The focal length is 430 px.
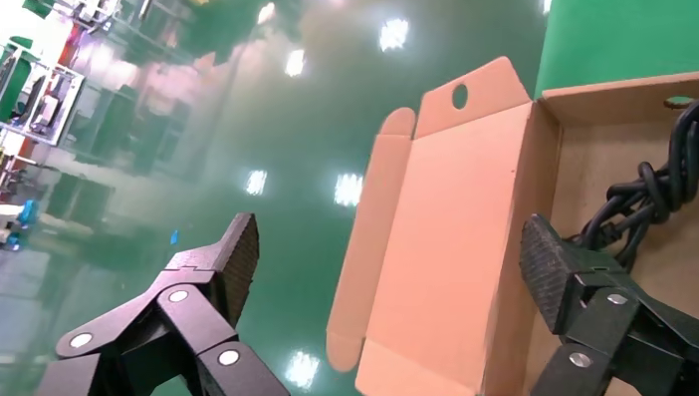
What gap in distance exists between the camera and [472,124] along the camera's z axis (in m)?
0.390

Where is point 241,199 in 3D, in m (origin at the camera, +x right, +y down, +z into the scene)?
(-0.180, 0.004, 0.731)

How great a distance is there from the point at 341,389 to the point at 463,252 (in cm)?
20.4

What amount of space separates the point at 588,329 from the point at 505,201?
0.244 metres

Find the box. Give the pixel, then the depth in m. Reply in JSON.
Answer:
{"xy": [438, 261], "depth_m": 0.381}

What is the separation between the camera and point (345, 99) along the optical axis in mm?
592

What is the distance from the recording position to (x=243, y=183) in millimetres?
743

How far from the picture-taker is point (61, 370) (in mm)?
87

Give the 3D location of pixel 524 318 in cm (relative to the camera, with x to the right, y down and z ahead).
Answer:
(12.8, 8.8, 30.9)

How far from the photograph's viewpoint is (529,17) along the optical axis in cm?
41.6

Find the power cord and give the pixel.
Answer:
(688,157)

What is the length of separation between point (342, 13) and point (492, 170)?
42.2cm

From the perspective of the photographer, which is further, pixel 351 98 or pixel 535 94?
pixel 351 98

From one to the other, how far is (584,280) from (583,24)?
336 millimetres

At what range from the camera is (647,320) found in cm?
10.4

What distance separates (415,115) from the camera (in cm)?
47.5

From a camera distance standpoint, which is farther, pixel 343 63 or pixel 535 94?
pixel 343 63

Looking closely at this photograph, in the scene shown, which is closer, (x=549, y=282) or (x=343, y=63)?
(x=549, y=282)

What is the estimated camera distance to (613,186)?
0.941 ft
